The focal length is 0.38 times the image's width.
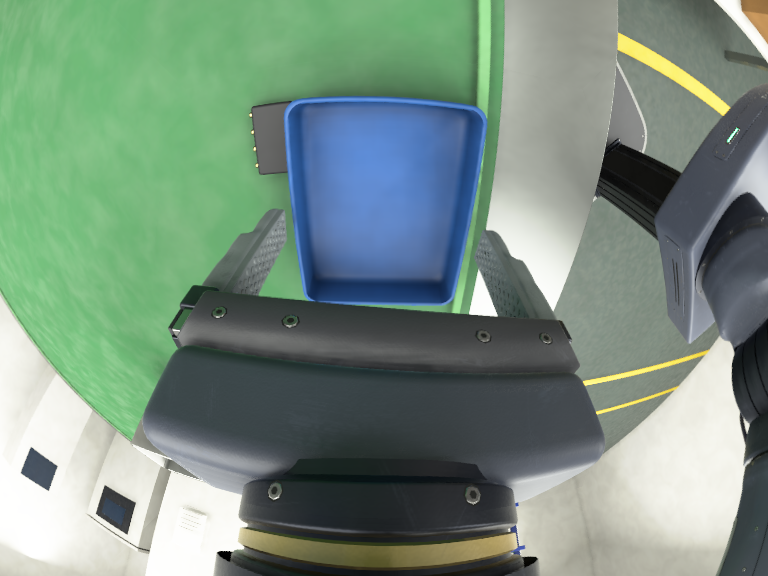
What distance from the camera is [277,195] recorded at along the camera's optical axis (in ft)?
0.634

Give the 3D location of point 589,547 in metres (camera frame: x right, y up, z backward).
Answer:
(3.889, -4.911, -2.973)

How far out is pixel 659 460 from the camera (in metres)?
2.280

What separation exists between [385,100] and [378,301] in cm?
13.5

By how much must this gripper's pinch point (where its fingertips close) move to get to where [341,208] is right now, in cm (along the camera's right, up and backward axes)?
(-2.9, 2.4, -3.4)

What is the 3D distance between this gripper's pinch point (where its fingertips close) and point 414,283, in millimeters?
79

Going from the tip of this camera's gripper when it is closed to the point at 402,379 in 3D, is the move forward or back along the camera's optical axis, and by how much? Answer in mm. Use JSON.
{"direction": "back", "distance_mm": 100}

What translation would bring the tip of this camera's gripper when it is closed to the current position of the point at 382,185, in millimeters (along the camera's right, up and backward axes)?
(-1, 37, -24)

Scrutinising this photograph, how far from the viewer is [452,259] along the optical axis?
20.7 cm

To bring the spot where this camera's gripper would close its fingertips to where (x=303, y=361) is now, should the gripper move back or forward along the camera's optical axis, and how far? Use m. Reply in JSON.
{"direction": "back", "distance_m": 0.096}

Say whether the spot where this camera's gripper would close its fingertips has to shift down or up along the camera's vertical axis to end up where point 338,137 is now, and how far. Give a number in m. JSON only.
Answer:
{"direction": "up", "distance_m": 0.063}

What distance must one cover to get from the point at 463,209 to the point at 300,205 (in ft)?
0.341

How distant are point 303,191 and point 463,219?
10.6cm

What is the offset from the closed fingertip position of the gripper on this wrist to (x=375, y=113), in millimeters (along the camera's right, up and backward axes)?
(-5, 74, 5)

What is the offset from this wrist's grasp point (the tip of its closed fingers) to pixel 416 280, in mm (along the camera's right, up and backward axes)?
(26, -25, -72)

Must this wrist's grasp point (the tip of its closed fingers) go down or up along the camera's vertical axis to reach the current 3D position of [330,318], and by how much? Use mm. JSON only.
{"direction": "down", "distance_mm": 39}

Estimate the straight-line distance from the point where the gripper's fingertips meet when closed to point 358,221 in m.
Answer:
0.047

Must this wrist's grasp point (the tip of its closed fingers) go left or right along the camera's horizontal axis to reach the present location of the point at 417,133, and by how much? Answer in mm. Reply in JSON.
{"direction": "right", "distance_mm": 21}

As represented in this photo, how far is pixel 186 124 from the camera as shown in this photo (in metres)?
0.154

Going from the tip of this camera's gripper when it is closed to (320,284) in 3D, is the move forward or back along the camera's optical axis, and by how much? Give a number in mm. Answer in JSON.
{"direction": "forward", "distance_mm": 65}
